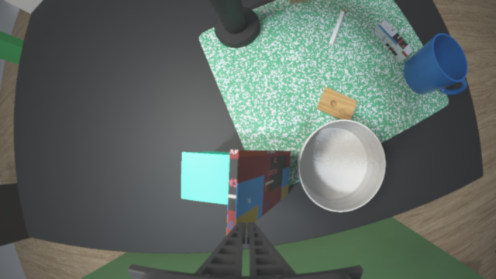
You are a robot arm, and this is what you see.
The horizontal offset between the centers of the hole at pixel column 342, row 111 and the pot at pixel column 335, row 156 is 0.090 m.
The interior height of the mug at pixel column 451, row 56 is 0.106 m.
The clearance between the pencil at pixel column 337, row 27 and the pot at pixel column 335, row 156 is 0.154 m.
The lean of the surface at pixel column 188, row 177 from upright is 90°.
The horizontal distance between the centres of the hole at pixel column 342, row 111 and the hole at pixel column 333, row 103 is 0.021 m.
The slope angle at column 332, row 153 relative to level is 0°.
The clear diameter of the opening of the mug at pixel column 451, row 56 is 0.079 m.
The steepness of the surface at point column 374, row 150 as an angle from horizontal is 88°.
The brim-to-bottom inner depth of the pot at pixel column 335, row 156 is 0.067 m.
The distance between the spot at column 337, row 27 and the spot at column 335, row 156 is 0.246 m.
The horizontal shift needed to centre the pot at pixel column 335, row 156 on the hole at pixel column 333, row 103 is 0.103 m.
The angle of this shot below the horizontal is 80°.
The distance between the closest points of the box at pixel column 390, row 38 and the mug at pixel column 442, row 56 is 0.006 m.
